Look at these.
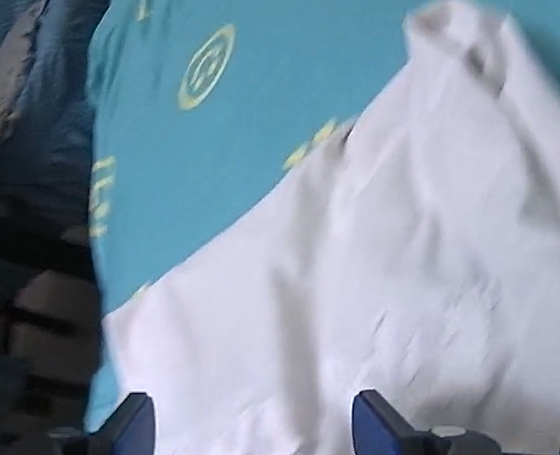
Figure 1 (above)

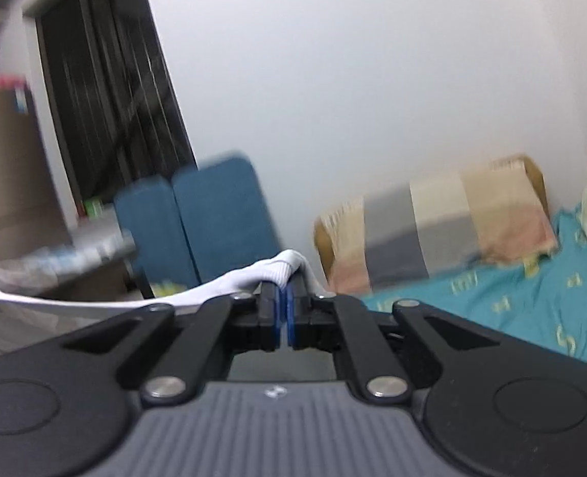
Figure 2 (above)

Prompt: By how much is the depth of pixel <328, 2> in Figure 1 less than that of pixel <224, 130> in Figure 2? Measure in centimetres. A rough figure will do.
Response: 109 centimetres

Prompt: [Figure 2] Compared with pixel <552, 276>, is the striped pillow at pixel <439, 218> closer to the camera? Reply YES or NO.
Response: NO

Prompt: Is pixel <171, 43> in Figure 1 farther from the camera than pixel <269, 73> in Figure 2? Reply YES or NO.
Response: NO

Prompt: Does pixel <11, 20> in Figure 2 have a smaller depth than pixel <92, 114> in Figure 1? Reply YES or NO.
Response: NO

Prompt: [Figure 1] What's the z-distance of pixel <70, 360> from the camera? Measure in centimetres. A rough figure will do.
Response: 149 centimetres

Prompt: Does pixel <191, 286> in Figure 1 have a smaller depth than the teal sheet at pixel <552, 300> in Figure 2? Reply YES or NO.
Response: YES

